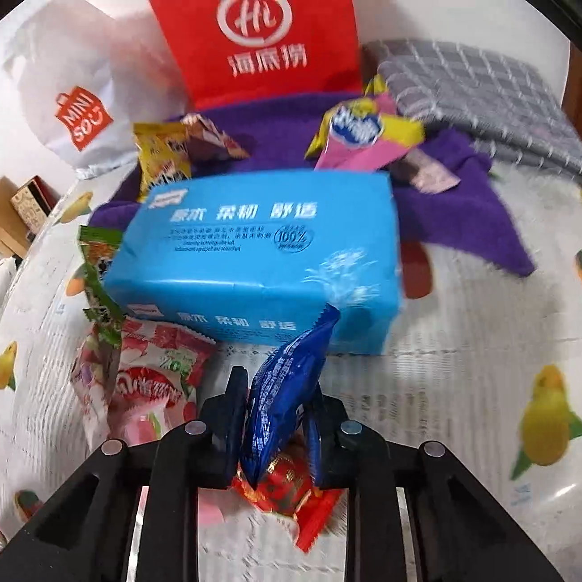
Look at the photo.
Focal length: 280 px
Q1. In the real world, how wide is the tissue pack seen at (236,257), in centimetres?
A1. 9.6 centimetres wide.

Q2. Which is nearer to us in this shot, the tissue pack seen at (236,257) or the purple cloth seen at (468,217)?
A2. The tissue pack is the nearer one.

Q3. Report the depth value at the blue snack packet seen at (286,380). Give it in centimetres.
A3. It's 9.0 centimetres away.

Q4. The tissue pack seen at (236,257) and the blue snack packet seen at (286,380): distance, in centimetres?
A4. Straight line: 5.7 centimetres.

